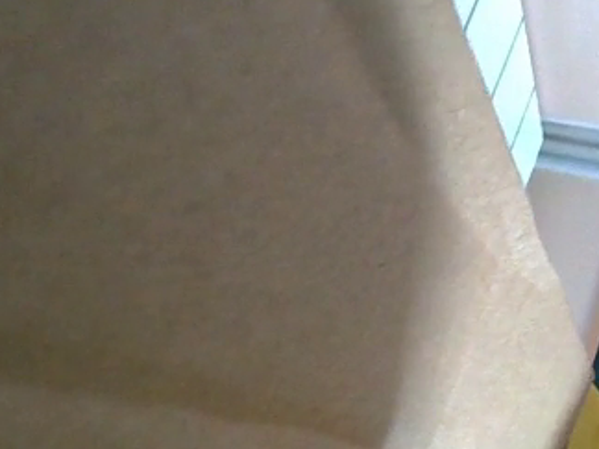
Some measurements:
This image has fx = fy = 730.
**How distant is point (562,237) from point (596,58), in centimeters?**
20.1 centimeters

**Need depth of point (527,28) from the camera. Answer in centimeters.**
66.0 centimeters

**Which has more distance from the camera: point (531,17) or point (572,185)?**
Point (572,185)

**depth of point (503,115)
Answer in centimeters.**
63.3 centimeters

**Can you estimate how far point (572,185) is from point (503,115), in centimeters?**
22.8 centimeters

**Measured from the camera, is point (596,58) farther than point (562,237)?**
No

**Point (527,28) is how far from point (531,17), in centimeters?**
1.8 centimeters

